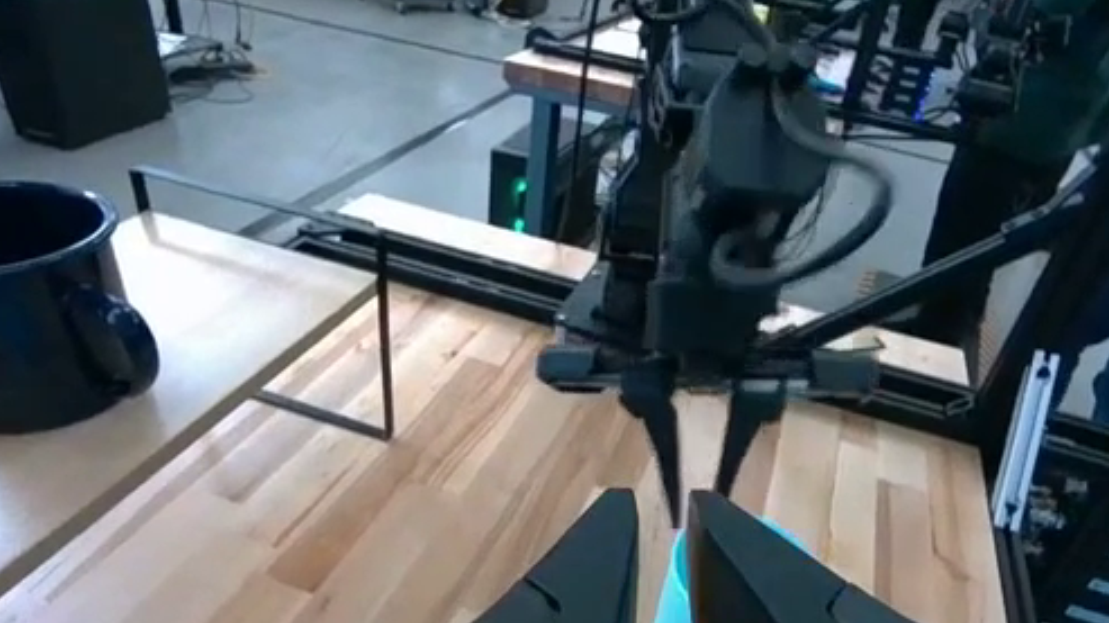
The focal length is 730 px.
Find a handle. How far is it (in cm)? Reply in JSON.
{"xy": [118, 347], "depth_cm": 33.6}
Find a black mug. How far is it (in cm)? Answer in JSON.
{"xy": [23, 333], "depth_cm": 32.1}
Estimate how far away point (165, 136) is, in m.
3.38
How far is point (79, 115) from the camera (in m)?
3.16
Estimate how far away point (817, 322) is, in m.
0.69
